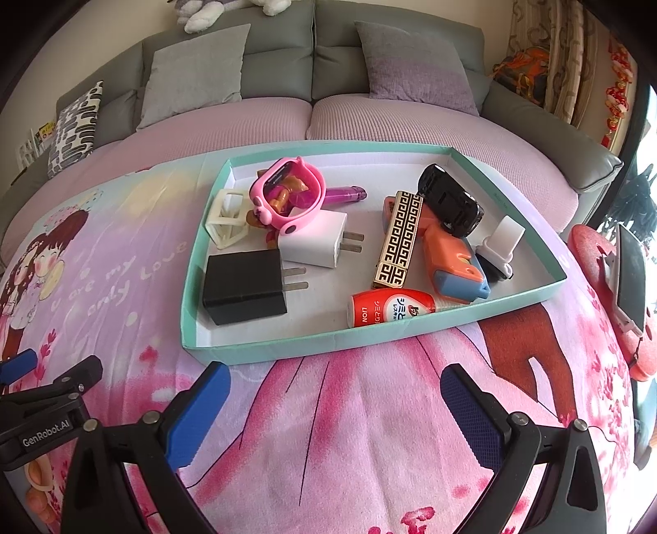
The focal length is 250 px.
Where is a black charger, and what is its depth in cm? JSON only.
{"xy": [245, 286], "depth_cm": 14.5}
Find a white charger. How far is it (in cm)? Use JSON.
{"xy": [318, 243], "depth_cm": 16.8}
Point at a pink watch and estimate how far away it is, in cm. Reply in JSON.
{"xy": [283, 167], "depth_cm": 16.9}
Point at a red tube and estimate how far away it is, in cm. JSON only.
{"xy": [386, 304], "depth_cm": 14.4}
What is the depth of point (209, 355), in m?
0.129
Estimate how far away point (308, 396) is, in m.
0.134
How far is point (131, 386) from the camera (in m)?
0.125
